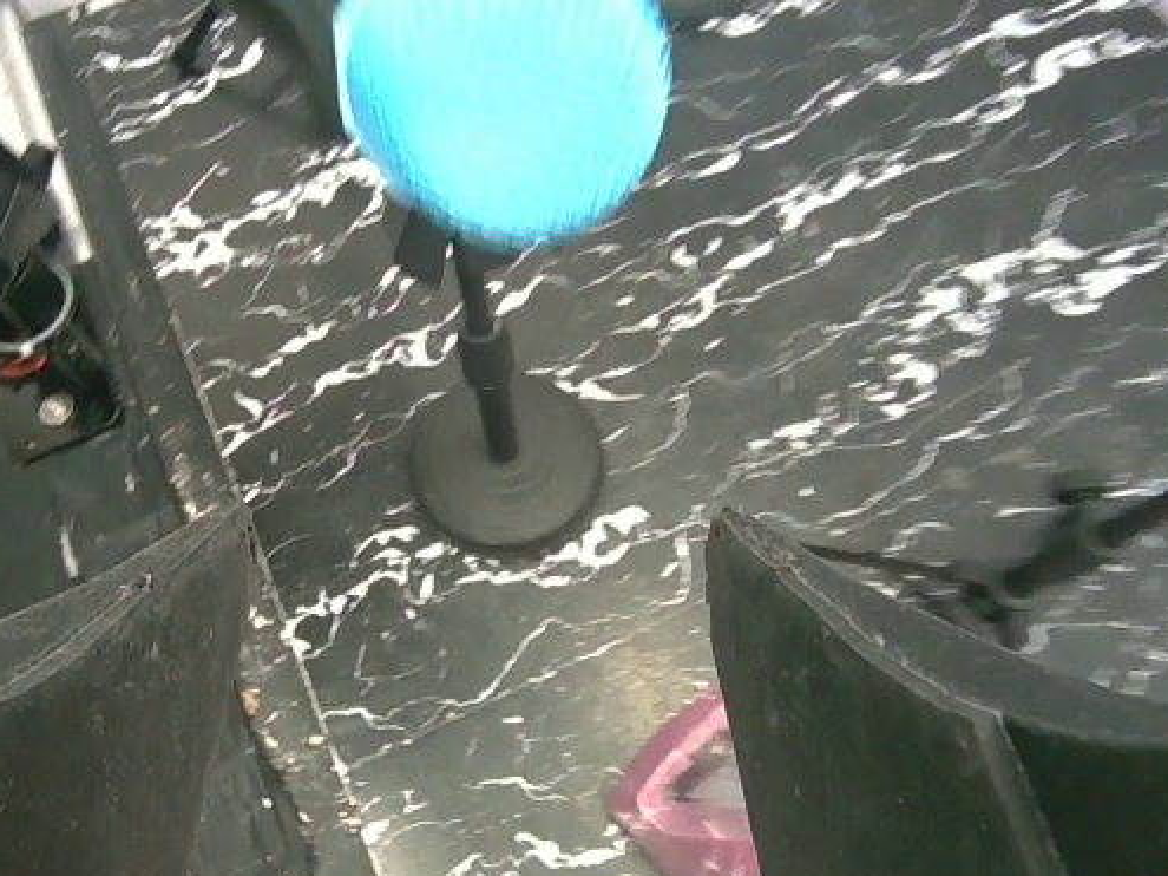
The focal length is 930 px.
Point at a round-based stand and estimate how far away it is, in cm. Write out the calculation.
Location: (522, 504)
Edge pixels: (411, 463), (602, 463)
Size in pixels = 602 - 411 = 191 px
Physical size ~ 10.9 cm
Distance from the camera = focal length * physical size / size in pixels = 930 * 10.9 / 191 = 53.1 cm
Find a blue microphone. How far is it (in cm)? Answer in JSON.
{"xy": [501, 31], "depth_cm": 11.6}
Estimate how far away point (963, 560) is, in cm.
49.1
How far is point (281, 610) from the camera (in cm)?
50.9
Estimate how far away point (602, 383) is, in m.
0.55
